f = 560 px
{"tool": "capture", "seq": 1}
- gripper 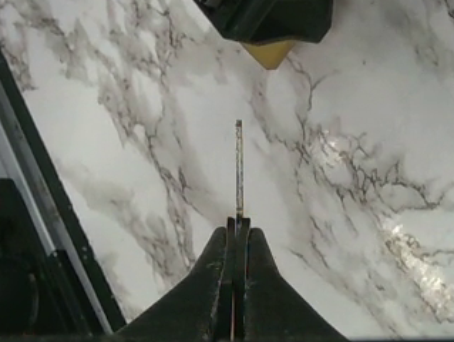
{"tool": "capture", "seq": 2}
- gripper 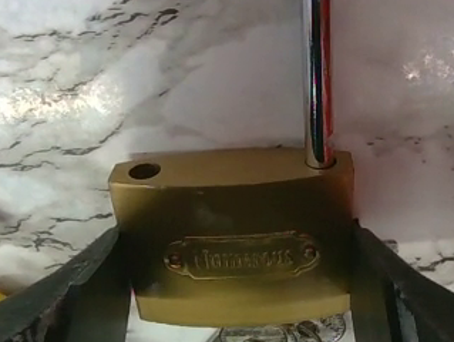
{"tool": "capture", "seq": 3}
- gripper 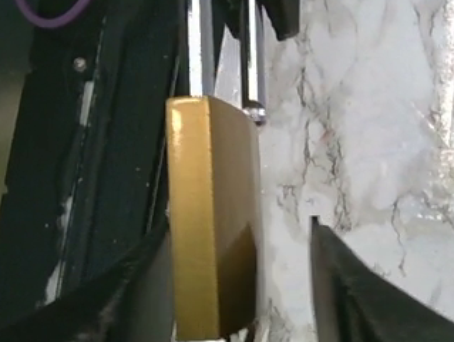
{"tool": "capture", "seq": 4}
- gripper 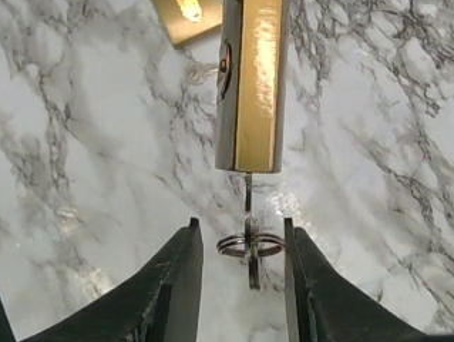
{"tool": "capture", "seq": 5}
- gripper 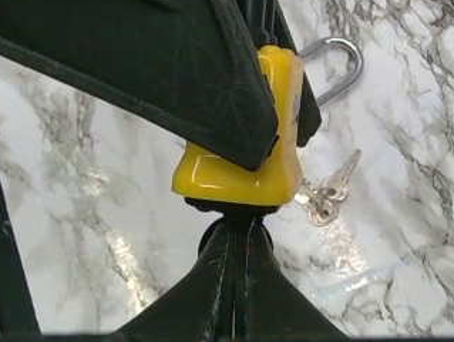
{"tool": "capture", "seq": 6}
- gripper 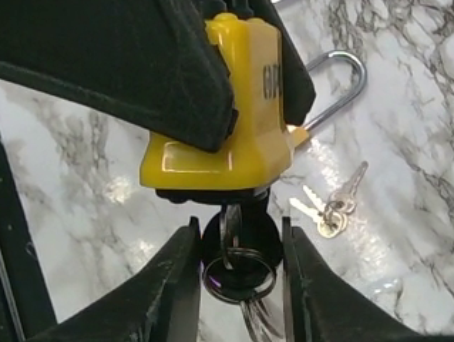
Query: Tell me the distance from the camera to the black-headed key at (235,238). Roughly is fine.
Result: 140 millimetres
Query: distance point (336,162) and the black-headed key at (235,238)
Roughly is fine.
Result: 295 millimetres
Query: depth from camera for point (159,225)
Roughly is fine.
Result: 438 millimetres
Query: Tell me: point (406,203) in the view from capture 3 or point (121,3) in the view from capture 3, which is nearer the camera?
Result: Point (406,203) in the view from capture 3
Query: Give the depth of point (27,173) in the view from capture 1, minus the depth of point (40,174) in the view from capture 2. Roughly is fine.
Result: 337 millimetres
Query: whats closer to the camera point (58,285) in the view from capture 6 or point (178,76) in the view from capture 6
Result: Point (178,76) in the view from capture 6
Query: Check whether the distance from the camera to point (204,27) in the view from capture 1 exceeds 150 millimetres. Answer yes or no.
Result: Yes
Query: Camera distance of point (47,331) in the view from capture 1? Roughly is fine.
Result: 437 millimetres
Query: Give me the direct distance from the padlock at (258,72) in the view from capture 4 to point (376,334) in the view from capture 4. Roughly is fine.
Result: 63 millimetres
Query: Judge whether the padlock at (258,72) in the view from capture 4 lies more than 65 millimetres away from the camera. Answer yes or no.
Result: Yes
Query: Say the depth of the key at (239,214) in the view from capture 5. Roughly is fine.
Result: 137 millimetres
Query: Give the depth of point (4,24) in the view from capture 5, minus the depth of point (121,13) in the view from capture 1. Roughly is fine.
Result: -295 millimetres
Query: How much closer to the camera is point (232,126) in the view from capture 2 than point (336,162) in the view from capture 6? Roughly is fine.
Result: 287 millimetres
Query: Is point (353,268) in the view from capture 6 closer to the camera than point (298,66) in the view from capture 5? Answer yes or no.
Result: No
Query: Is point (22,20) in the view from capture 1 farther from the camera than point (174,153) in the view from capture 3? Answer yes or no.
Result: Yes
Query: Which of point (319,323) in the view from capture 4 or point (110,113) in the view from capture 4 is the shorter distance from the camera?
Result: Point (319,323) in the view from capture 4
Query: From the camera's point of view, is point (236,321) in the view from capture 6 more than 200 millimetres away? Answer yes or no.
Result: Yes
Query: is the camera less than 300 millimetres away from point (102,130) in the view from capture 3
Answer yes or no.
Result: No
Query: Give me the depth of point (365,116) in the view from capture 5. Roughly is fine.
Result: 416 millimetres
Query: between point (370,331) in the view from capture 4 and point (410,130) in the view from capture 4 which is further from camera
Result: Point (410,130) in the view from capture 4
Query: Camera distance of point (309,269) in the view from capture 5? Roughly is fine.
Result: 391 millimetres
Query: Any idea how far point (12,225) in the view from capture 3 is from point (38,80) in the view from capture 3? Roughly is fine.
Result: 120 millimetres
